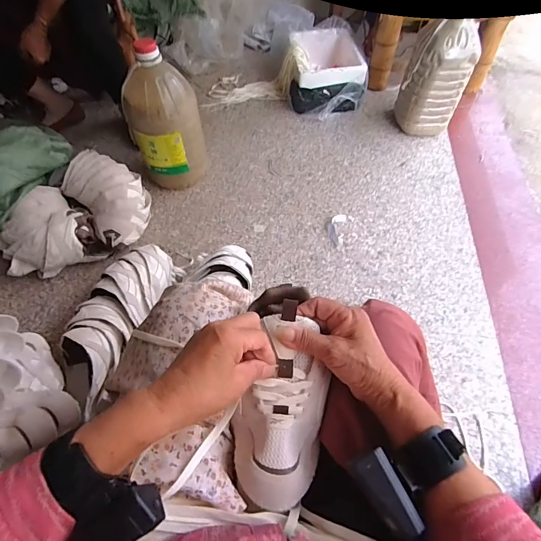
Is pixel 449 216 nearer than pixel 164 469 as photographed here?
No

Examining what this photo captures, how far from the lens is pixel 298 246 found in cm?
105.3

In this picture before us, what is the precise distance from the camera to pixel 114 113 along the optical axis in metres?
1.47

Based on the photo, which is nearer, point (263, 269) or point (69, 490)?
point (69, 490)

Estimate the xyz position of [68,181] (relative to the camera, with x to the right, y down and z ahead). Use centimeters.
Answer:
(-57.3, -25.3, 102.1)

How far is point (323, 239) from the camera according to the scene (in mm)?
1066

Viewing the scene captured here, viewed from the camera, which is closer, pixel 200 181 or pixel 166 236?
pixel 166 236

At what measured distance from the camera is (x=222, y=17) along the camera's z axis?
1661mm

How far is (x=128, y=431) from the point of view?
270mm

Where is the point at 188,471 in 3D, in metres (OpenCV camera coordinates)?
(-0.077, 0.189, 0.339)

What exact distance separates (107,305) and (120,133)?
2.796 ft

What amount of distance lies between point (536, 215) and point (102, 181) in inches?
50.87

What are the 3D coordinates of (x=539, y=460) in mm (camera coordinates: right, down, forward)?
(557, 394, 745)

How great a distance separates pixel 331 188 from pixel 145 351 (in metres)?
0.94

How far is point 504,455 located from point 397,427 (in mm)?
618

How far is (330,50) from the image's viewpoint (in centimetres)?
151.0

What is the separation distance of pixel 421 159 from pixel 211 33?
1055 mm

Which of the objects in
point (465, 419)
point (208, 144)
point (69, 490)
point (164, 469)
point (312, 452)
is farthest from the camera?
point (208, 144)

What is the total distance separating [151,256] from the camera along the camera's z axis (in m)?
0.90

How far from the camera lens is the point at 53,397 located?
1.990ft

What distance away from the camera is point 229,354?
311mm

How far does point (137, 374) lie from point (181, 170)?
0.86 meters

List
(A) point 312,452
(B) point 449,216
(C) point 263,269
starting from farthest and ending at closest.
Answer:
(B) point 449,216 > (C) point 263,269 > (A) point 312,452
